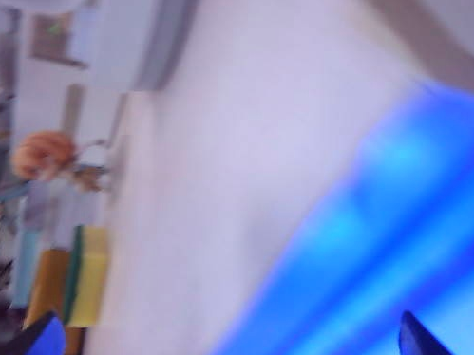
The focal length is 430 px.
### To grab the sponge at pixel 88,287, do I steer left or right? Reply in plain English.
That's left.

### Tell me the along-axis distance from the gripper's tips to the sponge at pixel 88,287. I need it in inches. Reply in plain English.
Approx. 8.5 inches.

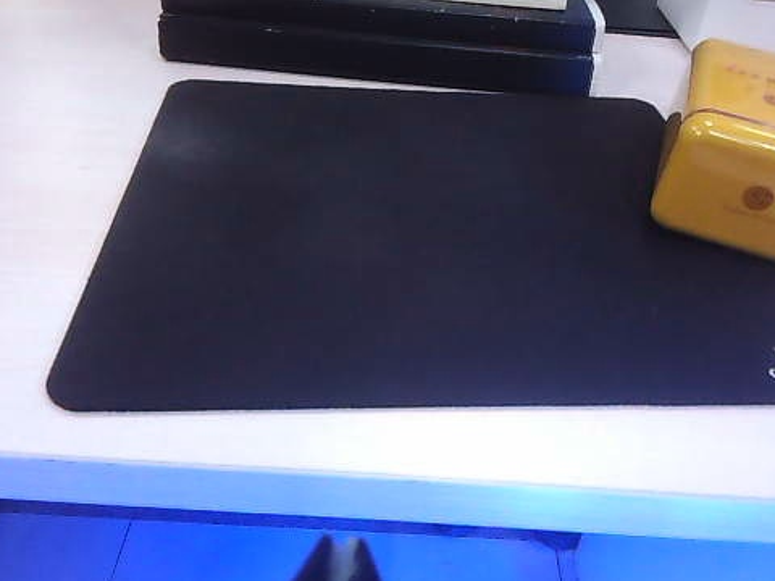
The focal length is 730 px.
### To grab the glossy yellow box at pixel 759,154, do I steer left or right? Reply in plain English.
That's right.

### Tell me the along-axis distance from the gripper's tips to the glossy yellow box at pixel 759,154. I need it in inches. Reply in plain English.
Approx. 9.8 inches.

